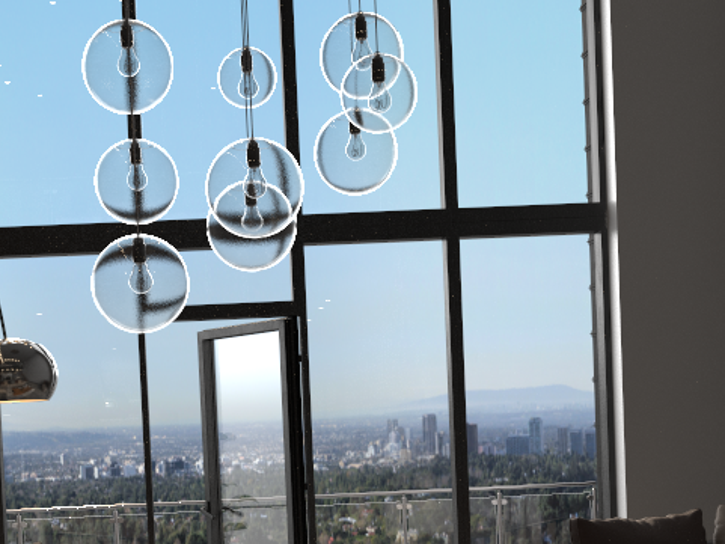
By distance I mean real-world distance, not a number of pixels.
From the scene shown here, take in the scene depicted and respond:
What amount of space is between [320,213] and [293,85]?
70cm

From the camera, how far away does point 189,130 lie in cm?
743

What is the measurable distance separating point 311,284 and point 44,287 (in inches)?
58.1

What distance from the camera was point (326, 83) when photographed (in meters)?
7.57

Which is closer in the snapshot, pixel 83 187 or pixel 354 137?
pixel 354 137

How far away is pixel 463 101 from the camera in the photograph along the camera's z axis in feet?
25.1

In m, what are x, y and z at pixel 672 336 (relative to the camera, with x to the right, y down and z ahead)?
(1.67, 0.37, 7.36)

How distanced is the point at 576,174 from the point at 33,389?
161 inches

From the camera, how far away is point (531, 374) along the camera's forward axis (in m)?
7.52

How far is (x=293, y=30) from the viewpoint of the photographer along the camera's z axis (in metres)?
7.47

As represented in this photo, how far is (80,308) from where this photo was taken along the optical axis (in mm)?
7239

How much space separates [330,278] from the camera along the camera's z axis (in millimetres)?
7439

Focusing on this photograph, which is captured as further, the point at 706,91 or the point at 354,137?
the point at 706,91

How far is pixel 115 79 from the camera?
3.47 metres

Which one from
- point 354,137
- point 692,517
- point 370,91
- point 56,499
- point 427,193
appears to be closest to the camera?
point 370,91

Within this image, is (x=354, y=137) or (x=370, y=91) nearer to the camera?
(x=370, y=91)

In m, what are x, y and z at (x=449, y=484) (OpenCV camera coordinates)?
(0.49, 1.19, 7.39)

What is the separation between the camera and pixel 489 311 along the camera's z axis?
24.7 feet

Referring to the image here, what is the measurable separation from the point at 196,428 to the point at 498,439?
57.0 feet

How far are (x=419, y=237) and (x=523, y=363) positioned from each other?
3.02 ft

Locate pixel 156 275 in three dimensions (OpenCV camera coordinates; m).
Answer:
(-0.49, 0.01, 3.14)

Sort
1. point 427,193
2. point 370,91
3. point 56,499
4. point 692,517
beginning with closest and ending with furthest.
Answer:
point 370,91 → point 692,517 → point 56,499 → point 427,193

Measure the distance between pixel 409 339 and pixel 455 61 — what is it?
156 cm
